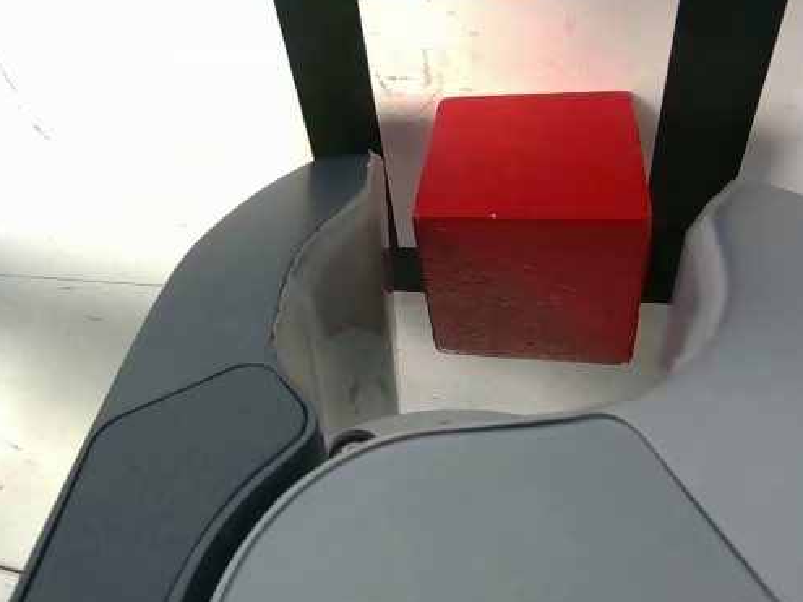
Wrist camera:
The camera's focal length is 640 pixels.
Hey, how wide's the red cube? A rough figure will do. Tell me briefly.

I'd say 0.04 m.

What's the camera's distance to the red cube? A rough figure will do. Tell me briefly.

That's 0.11 m.

